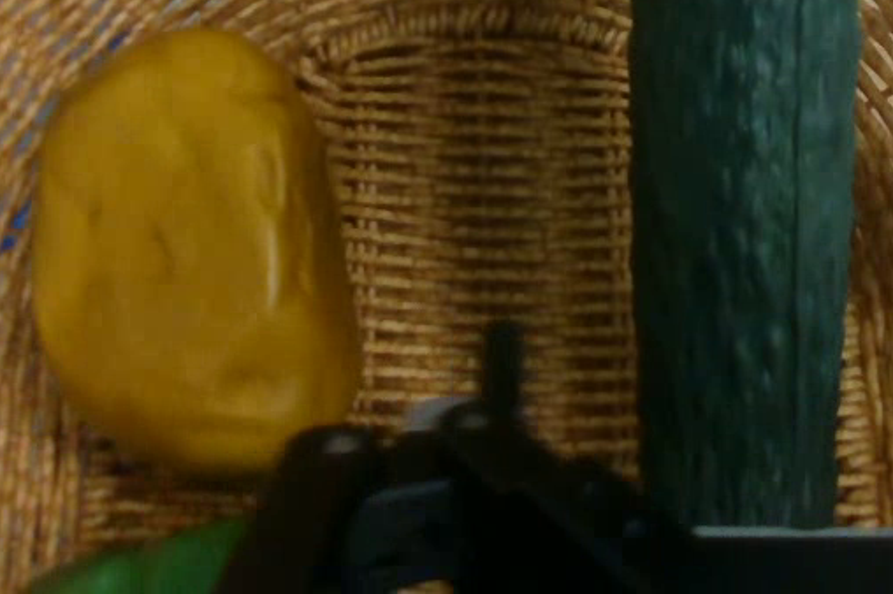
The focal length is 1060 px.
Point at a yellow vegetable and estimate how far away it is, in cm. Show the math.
Pixel: (187, 243)
Edges: (145, 42), (223, 472)
Apparent size = sqrt((223 - 145)**2 + (472 - 42)**2) = 437 px
True size ~ 8.7 cm
Depth = focal length * true size / apparent size = 1060 * 8.7 / 437 = 21.1 cm
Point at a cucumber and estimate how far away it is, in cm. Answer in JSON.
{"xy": [749, 101], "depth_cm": 17.1}
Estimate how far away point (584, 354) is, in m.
0.244
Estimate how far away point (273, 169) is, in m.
0.208
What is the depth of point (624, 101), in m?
0.259
